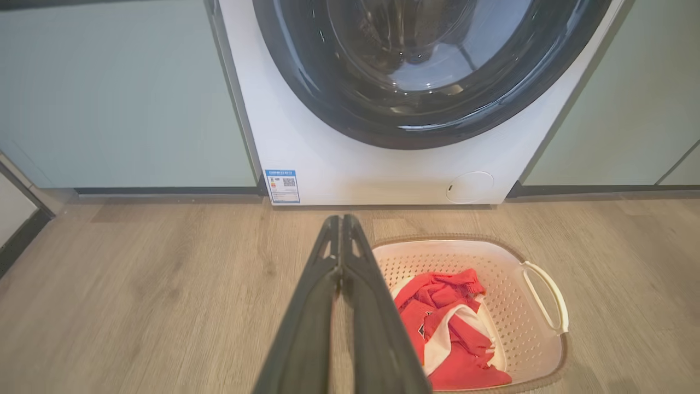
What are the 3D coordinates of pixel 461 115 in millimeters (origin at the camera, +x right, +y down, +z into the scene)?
(195, -127, 464)

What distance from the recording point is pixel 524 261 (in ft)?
1.44

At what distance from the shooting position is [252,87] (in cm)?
45.5

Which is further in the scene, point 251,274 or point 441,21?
point 251,274

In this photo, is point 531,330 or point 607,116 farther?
point 607,116

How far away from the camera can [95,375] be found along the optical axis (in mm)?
439

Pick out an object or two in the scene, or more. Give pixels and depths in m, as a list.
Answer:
- basket (492, 257): 0.481 m

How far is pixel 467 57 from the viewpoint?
0.43m

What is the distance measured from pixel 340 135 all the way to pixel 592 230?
70.9 cm

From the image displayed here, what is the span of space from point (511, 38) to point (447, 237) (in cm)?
32.9

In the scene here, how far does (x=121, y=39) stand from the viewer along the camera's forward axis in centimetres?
39.7

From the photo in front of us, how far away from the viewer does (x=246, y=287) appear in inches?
22.09

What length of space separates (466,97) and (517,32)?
0.11m

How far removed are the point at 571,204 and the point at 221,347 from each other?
0.94m

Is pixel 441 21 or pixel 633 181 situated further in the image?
pixel 633 181

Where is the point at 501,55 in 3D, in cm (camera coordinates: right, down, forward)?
(23.8, -20.8, 41.1)

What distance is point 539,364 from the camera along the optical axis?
36.8 cm

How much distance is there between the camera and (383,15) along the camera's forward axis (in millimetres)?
406
